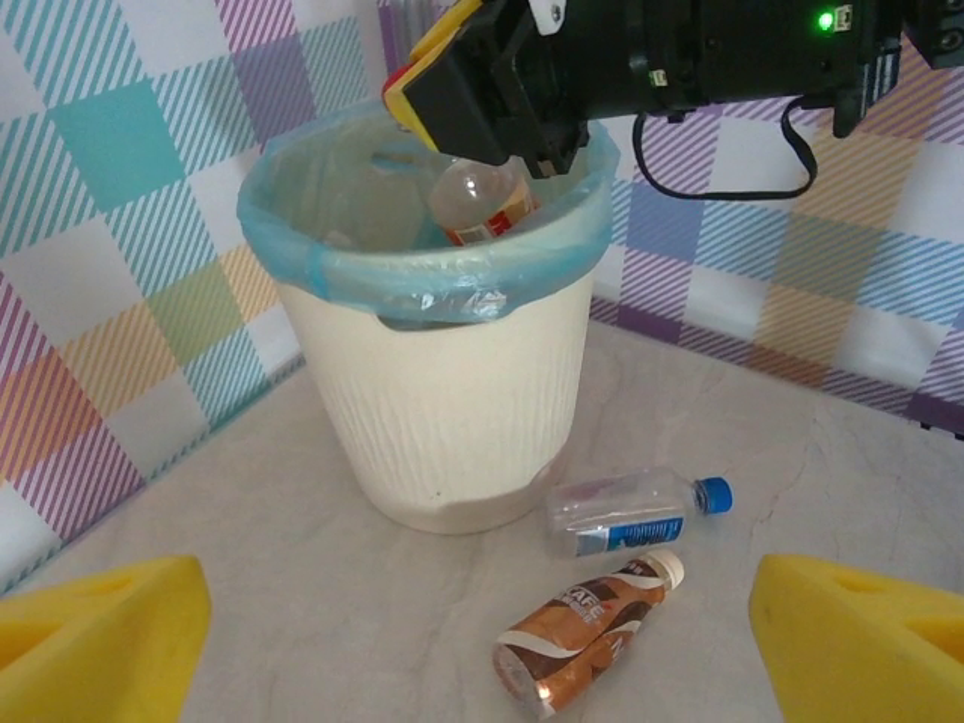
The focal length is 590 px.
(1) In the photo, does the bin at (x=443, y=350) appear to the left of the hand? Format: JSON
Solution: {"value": true}
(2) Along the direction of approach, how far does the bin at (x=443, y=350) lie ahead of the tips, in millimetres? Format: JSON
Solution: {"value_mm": 271}
